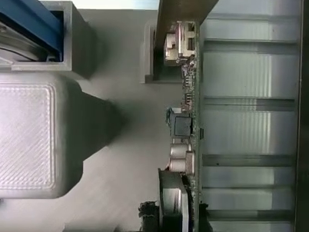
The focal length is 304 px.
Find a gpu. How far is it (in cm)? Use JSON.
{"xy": [189, 139], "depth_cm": 14.2}
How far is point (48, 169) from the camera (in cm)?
6.5
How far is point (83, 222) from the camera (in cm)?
20.8
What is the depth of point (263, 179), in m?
0.213
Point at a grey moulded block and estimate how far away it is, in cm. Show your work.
Position in the image: (3, 138)
Opposite edges: (32, 73), (32, 198)
Size in the image = 198 - 73 = 125 px
Actual size ≈ 2.8 cm
Distance from the camera = focal length × actual size / size in the image = 304 × 2.8 / 125 = 6.8 cm
